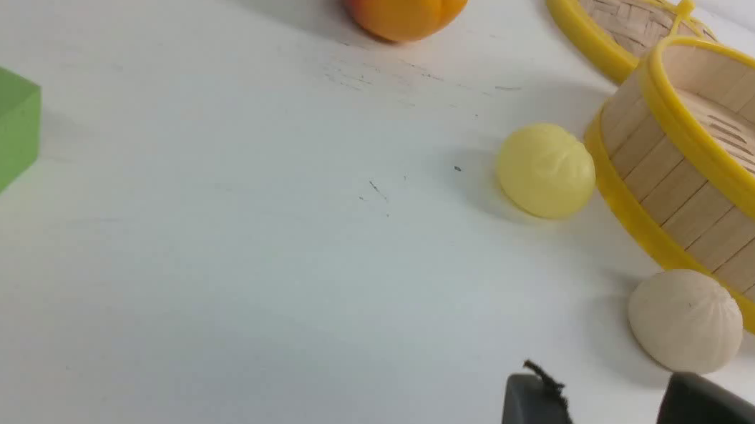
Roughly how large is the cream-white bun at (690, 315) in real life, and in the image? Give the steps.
True size ≈ 4.5 cm
Opposite edges: (650, 356), (720, 286)
Size in pixels = sqrt((720 - 650)^2 + (356 - 286)^2) = 99 px
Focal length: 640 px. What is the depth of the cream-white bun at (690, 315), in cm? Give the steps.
Depth = focal length * true size / size in pixels = 640 * 4.5 / 99 = 29.1 cm
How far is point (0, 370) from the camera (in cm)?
18.9
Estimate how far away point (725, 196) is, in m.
0.34
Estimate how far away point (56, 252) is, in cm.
22.2
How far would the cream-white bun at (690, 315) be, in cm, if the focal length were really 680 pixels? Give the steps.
Depth = focal length * true size / size in pixels = 680 * 4.5 / 99 = 30.9 cm
